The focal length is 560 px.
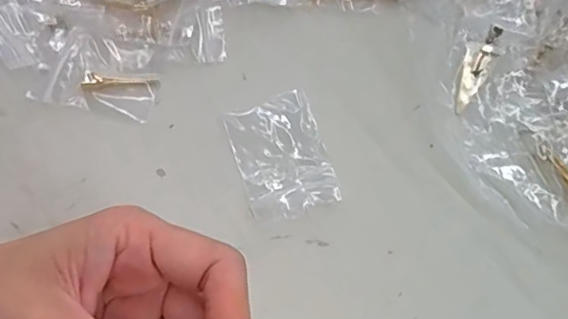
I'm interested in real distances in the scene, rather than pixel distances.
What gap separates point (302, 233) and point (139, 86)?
5.11 inches

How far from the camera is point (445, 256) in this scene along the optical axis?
295mm

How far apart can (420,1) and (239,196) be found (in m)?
0.179

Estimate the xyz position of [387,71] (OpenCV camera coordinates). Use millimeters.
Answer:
(64, -55, 347)

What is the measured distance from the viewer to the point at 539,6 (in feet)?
1.176

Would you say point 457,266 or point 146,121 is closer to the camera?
point 457,266

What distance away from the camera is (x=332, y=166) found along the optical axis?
308mm

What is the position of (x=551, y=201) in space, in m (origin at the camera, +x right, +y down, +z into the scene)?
(0.147, 0.023, 0.308)

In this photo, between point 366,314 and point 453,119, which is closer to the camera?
point 366,314

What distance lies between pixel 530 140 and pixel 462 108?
4.2cm

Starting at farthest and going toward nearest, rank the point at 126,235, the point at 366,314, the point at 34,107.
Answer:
the point at 34,107, the point at 366,314, the point at 126,235

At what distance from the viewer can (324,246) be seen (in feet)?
0.963

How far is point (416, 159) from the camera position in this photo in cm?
32.0

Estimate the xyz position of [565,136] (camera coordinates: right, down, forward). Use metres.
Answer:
(0.163, -0.014, 0.324)

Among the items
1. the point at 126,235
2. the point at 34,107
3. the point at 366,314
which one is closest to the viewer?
the point at 126,235

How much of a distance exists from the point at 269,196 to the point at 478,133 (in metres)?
0.130

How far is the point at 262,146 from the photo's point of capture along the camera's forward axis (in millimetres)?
317

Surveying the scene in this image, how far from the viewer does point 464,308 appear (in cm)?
28.3

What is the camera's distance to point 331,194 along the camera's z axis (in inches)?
11.79

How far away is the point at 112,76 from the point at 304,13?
126 millimetres

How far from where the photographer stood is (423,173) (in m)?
0.315

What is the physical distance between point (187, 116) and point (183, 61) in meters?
0.037
